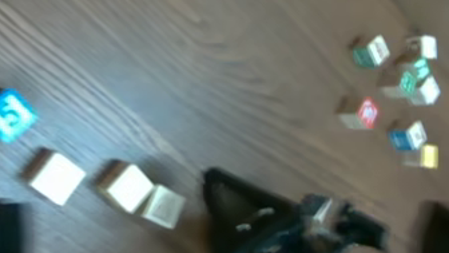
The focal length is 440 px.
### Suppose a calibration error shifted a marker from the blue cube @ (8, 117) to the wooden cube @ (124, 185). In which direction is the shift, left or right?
right

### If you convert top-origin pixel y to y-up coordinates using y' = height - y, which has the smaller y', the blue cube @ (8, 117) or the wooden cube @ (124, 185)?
the wooden cube

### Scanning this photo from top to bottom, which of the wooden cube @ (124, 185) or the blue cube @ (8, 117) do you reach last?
the wooden cube

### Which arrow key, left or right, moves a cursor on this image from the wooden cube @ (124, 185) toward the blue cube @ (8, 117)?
left

